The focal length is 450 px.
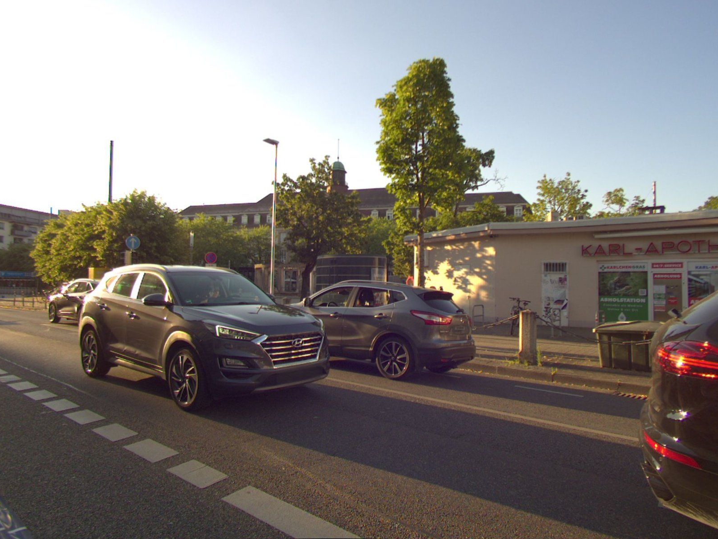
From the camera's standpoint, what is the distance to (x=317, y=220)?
71.9 feet

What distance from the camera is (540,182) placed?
112 ft

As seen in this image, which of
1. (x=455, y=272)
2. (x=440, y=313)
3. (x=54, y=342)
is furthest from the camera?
(x=455, y=272)

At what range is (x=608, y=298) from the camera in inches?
675

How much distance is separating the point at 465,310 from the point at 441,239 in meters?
13.6

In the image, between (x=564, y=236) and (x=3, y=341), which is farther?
(x=564, y=236)

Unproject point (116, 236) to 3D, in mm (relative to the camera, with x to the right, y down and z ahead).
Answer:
(-14806, -1985, 26526)

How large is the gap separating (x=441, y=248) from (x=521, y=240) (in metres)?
4.02

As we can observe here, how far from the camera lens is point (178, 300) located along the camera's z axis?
529cm

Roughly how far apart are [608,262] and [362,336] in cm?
1354

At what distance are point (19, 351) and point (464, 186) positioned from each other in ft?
35.8

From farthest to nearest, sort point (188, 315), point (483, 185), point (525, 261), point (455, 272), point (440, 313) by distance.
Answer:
1. point (483, 185)
2. point (455, 272)
3. point (525, 261)
4. point (440, 313)
5. point (188, 315)

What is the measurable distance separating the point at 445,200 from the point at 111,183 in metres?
26.4

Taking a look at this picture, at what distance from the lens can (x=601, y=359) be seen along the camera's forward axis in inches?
375

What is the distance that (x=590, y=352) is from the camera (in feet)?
34.4

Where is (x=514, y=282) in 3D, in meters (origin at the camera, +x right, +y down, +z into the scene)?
(6.27, 0.50, 18.41)

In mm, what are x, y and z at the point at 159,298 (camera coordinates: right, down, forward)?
(-2403, 343, 5268)

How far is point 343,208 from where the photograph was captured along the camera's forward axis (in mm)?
20790

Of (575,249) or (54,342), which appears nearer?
(54,342)

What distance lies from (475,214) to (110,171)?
24592mm

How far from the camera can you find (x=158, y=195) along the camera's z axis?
96.1ft

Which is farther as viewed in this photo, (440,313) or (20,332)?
(20,332)

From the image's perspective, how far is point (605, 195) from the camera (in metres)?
39.2
